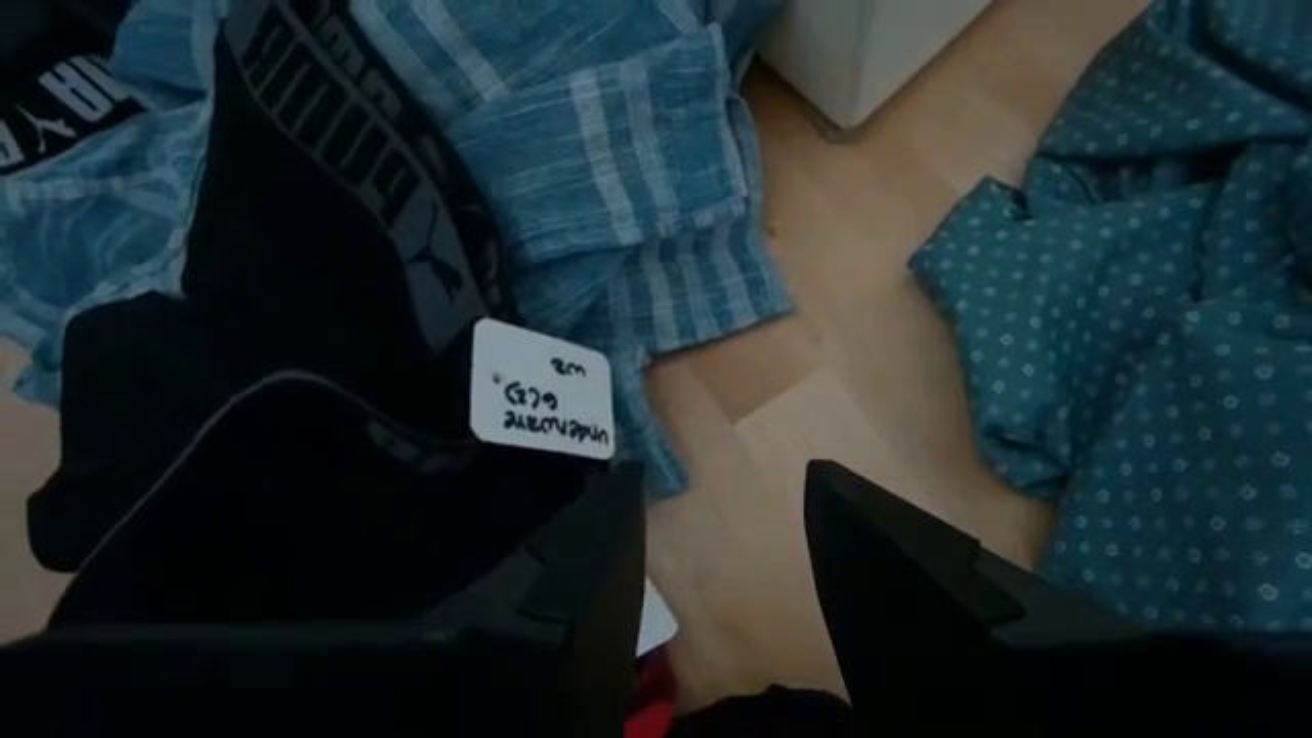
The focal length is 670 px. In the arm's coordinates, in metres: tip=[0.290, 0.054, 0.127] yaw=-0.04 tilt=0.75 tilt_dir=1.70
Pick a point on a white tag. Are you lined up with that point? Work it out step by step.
White tag: at (538, 390)
Spot straight below the gripper: (755, 566)
Offset right in the picture ≈ -0.058 m
Offset up in the picture ≈ 0.043 m
Picture right, in the arm's axes = (cos(yaw), sin(yaw)) = (cos(-0.04), sin(-0.04)) = (0.999, -0.040)
Picture up, in the arm's axes = (-sin(yaw), cos(yaw)) = (0.040, 0.999)
Move = offset right × picture right + offset up × picture up = -0.058 × (0.999, -0.040) + 0.043 × (0.040, 0.999) = (-0.056, 0.045) m
Target = tip + move = (0.290, 0.054) + (-0.056, 0.045) = (0.234, 0.099) m
Length of the move = √((-0.056)² + 0.045²) = 0.072 m
Lined up (within 0.02 m)? 0.072 ≥ 0.02, so no
